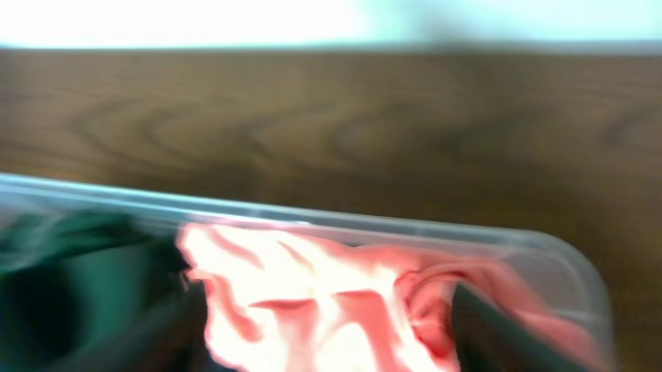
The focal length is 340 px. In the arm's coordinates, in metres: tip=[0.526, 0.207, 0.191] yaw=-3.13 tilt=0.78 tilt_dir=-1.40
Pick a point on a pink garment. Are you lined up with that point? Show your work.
Pink garment: pixel (309, 309)
Spot straight below the gripper: (352, 305)
Gap right in the picture ~ -0.022 m
Gap up in the picture ~ -0.002 m
Picture right, in the arm's axes = (cos(yaw), sin(yaw)) = (cos(-3.13), sin(-3.13)) = (-1.000, -0.012)
Picture up, in the arm's axes = (-sin(yaw), cos(yaw)) = (0.012, -1.000)
Move = gap right * picture right + gap up * picture up = -0.022 * (-1.000, -0.012) + (-0.002) * (0.012, -1.000) = (0.022, 0.002) m
Goal = tip + move = (0.526, 0.207) + (0.022, 0.002) = (0.548, 0.209) m
Distance to move = sqrt(0.022**2 + 0.002**2) = 0.022 m
Lined up (within 0.02 m)? 0.022 >= 0.02, so no
